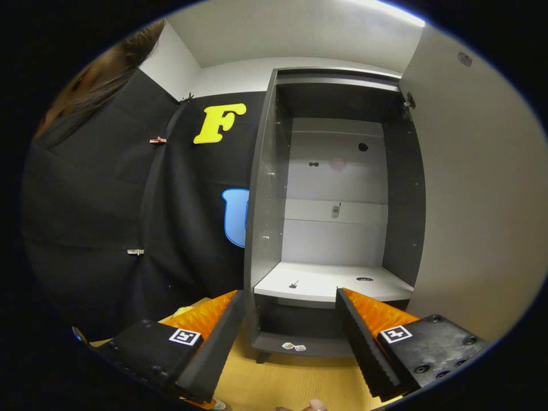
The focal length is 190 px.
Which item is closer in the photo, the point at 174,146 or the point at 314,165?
the point at 314,165

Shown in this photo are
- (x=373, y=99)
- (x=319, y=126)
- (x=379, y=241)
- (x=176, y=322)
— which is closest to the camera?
(x=176, y=322)

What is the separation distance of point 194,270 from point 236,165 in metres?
0.685

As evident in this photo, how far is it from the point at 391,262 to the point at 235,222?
0.695 meters

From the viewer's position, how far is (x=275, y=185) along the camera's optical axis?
1.625ft

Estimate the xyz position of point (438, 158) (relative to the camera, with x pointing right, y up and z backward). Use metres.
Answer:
(0.300, 0.102, -0.227)

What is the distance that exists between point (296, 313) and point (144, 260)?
93.4 centimetres

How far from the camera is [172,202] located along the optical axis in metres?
0.923

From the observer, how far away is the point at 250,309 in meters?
0.343

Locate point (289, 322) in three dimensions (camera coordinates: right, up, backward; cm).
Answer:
(4.3, -44.2, -49.4)

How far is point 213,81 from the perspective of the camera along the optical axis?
3.489ft

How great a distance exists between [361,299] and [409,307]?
0.321 meters

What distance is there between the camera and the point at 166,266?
90.9cm

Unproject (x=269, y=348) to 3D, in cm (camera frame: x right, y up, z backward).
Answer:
(-2.3, -43.0, -34.6)

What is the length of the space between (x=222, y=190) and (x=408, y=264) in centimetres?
84.5

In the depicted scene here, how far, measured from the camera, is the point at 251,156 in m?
0.889

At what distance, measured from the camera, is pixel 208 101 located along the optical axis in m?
1.008

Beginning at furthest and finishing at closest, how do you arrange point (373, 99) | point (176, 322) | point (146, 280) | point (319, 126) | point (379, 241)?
point (146, 280)
point (319, 126)
point (379, 241)
point (373, 99)
point (176, 322)

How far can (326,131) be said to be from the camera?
640 mm

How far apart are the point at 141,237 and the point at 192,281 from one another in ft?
1.380

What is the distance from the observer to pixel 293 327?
458 millimetres

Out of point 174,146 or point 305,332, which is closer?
point 305,332

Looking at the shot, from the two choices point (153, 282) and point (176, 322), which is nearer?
point (176, 322)
